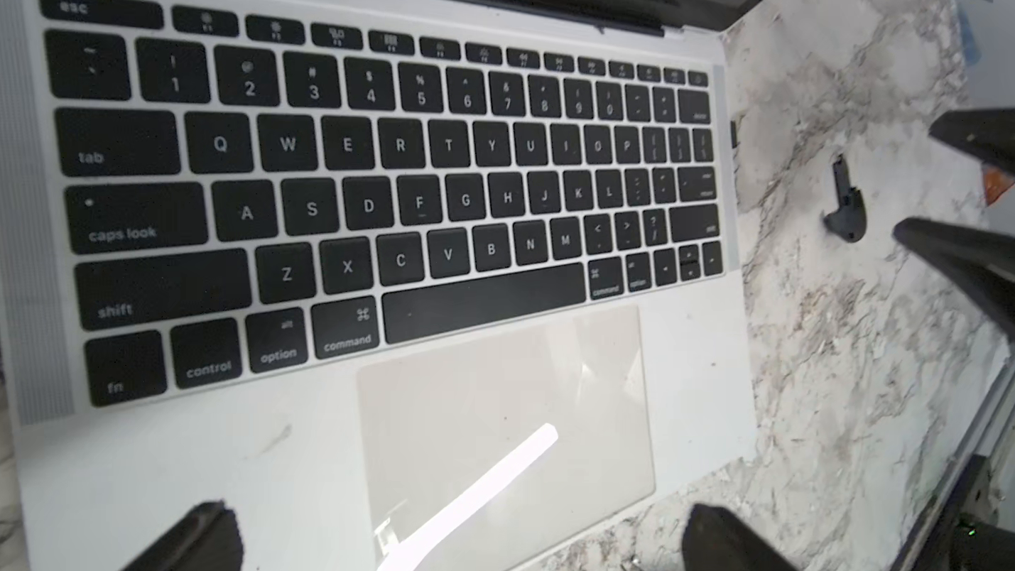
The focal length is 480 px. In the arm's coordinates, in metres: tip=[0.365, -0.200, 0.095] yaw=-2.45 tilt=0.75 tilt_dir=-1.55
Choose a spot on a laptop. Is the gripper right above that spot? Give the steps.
Laptop: pixel (346, 72)
Where the gripper would land: (347, 437)
Error right in the image ≈ -0.004 m
Error up in the image ≈ 0.114 m
Image right, in the arm's axes = (cos(yaw), sin(yaw)) = (cos(-2.45), sin(-2.45)) = (-0.770, -0.638)
Image up, in the arm's axes = (-sin(yaw), cos(yaw)) = (0.638, -0.770)
Move = error right × image right + error up × image up = -0.004 × (-0.770, -0.638) + 0.114 × (0.638, -0.770) = (0.076, -0.085) m
Goal = tip + move = (0.365, -0.200) + (0.076, -0.085) = (0.441, -0.285) m
Distance to move = √(0.076² + (-0.085)²) = 0.114 m
Lined up (within 0.02 m)? 0.114 ≥ 0.02, so no
